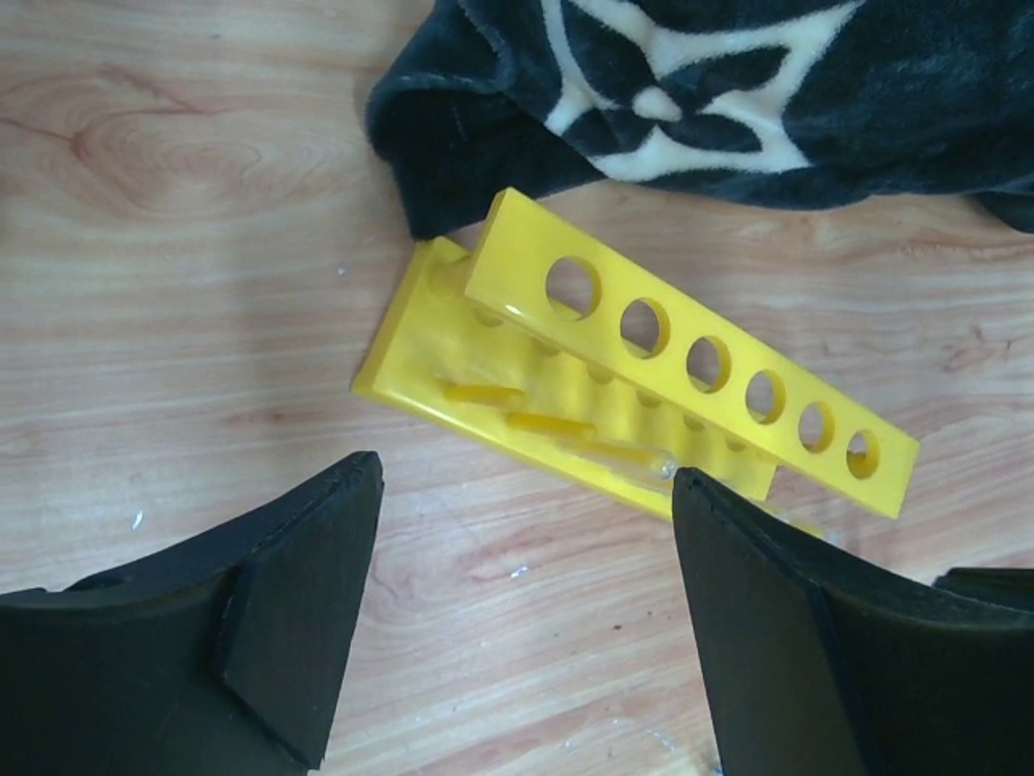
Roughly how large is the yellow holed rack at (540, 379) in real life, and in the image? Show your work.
Physical span ≈ 24.6 cm
Edges: (404, 279), (907, 483)
Span in pixels = sqrt((907 - 404)^2 + (483 - 279)^2) = 543 px
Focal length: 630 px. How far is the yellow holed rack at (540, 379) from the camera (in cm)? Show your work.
Depth = focal length * physical span / span in pixels = 630 * 24.6 / 543 = 28.5 cm
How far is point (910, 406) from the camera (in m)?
0.431
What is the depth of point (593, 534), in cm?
32.7
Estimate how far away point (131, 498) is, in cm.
23.9
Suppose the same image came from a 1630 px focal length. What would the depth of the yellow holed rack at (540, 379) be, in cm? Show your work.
Depth = focal length * physical span / span in pixels = 1630 * 24.6 / 543 = 73.8 cm
